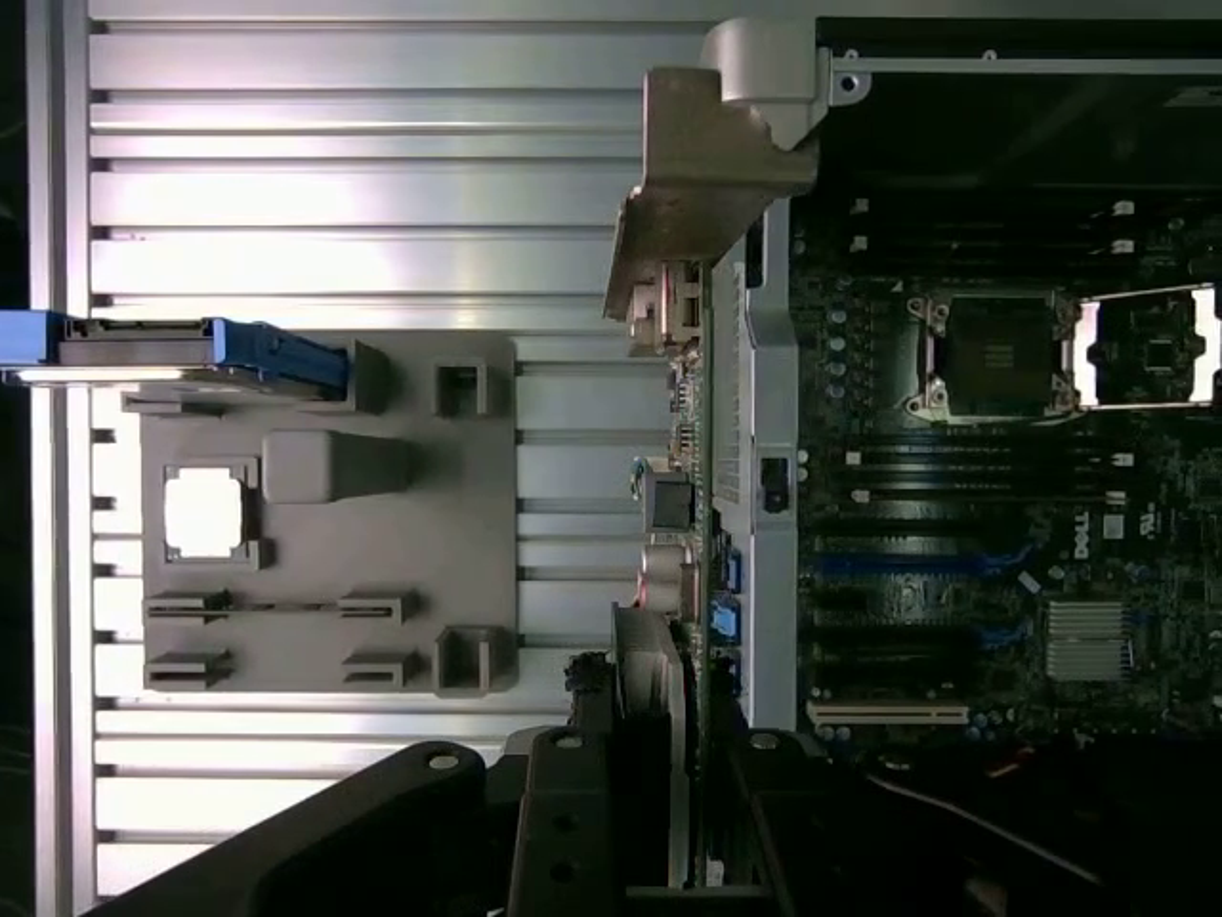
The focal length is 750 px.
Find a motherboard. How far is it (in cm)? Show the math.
Pixel: (1012, 453)
Endpoints: (1006, 195), (1006, 740)
Apparent span = 740 - 195 = 545 px
True span ≈ 30.4 cm
Distance = focal length · true span / apparent span = 750 · 30.4 / 545 = 41.8 cm
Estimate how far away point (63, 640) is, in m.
0.45
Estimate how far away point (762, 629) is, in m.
0.27
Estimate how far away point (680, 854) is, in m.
0.12
